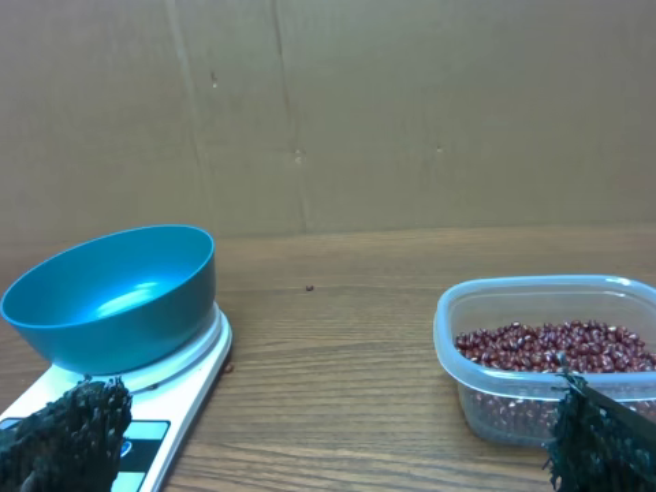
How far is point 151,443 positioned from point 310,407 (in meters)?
0.115

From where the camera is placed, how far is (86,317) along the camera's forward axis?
42.2 cm

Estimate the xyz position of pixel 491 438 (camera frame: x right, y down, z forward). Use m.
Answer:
(0.107, 0.126, 0.286)

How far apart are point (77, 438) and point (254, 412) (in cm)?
28.3

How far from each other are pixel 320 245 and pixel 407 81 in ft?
0.792

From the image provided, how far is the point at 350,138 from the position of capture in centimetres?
58.7

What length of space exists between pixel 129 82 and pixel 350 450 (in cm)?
55.8

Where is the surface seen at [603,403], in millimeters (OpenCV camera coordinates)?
(51, 29, 80)

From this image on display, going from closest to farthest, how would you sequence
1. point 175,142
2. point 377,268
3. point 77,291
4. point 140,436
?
point 140,436
point 77,291
point 377,268
point 175,142

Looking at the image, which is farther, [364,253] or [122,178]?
[122,178]

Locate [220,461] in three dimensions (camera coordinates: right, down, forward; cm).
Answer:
(-7.4, 15.0, 31.2)

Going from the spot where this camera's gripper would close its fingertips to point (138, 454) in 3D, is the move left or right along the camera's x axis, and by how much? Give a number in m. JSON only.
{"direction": "left", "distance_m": 0.131}

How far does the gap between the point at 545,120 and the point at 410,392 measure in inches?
15.16

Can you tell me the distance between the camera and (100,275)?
44.3 cm

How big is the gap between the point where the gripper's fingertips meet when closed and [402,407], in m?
0.258

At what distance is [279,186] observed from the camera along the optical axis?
0.635 metres

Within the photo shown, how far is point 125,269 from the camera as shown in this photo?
1.487 feet

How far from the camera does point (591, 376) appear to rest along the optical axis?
238 mm

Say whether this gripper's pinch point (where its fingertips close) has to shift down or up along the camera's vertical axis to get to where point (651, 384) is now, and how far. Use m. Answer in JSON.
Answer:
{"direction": "down", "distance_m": 0.040}

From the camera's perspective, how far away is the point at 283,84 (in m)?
0.575

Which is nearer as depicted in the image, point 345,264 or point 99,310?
point 99,310

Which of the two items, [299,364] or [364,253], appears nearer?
[299,364]

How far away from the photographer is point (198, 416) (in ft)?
1.156

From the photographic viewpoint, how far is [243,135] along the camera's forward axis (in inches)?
24.19

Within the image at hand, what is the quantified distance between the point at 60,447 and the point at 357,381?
11.93 inches

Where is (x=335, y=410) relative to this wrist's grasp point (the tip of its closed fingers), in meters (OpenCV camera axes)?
(0.002, 0.091, 0.243)

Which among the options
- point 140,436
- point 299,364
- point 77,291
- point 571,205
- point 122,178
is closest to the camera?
point 140,436
